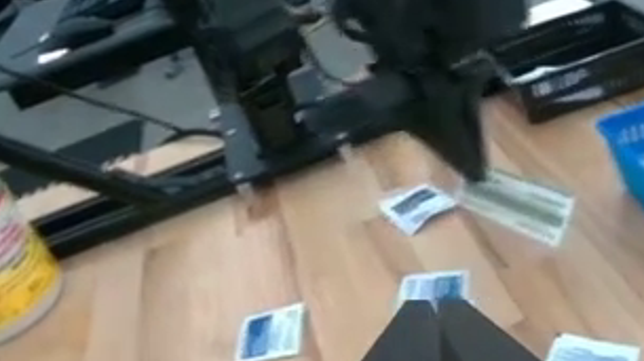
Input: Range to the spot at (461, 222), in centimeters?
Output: 54.0
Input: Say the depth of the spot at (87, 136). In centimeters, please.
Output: 329.3
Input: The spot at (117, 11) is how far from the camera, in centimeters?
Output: 119.3
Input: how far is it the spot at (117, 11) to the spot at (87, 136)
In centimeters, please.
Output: 223.0
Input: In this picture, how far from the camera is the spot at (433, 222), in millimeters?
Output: 551
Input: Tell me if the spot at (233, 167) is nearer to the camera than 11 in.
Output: No.
